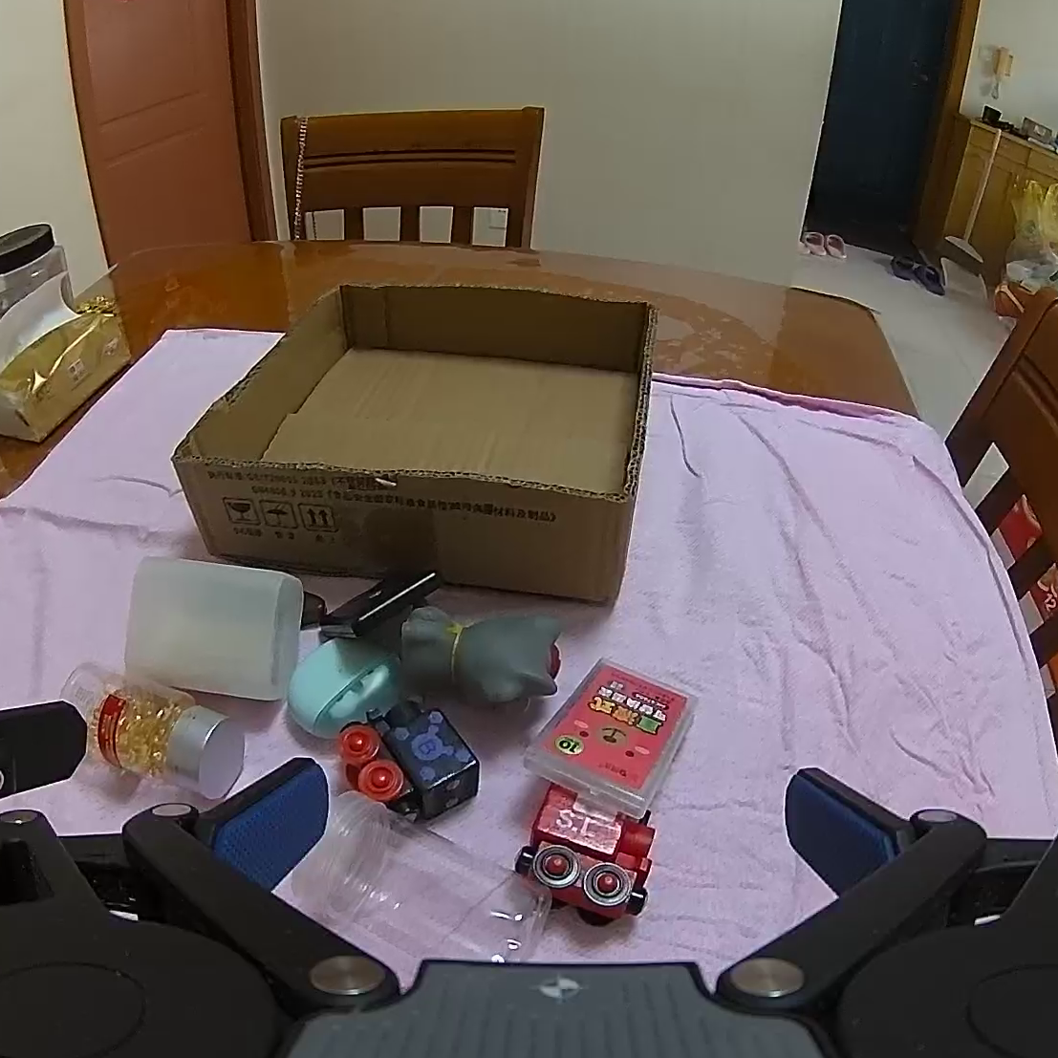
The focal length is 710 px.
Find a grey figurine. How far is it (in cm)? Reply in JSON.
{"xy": [506, 658], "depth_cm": 30.8}
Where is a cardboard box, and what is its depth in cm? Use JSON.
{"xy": [464, 434], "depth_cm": 46.2}
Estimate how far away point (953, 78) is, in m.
2.50
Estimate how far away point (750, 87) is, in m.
1.58
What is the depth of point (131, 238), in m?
1.45
